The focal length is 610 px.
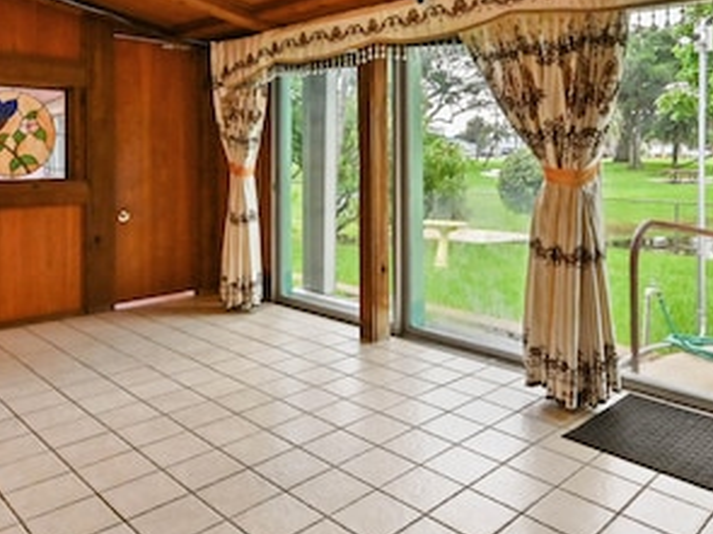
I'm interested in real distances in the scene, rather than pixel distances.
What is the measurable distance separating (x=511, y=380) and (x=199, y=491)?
1.66 meters

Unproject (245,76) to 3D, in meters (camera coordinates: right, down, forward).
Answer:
(-0.81, -1.43, 4.44)

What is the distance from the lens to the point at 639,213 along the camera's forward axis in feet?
10.2

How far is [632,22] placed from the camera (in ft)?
8.38

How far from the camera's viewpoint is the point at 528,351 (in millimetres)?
2999

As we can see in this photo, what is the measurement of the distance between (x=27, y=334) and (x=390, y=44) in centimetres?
304

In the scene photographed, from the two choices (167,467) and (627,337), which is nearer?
(167,467)

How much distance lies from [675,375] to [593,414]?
59 cm

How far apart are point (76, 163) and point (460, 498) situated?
376 cm

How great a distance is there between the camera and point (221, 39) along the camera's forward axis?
15.9 feet

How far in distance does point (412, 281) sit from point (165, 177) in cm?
238

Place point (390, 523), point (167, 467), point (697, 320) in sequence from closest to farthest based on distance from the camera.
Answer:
point (390, 523) < point (167, 467) < point (697, 320)

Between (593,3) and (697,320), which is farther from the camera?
(697,320)

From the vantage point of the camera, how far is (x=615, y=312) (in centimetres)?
306

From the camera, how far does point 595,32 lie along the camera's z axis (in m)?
2.52

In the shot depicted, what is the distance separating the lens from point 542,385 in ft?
9.86

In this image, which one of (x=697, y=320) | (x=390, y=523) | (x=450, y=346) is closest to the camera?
(x=390, y=523)

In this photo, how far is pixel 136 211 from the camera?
506cm

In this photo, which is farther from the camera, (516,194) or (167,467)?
(516,194)

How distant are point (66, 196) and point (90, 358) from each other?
4.64ft

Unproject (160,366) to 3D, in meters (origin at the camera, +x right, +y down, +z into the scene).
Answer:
(-1.08, 0.52, 3.66)

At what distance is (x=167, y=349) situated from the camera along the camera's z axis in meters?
3.96

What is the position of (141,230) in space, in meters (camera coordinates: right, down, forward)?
(-1.72, -0.34, 5.12)
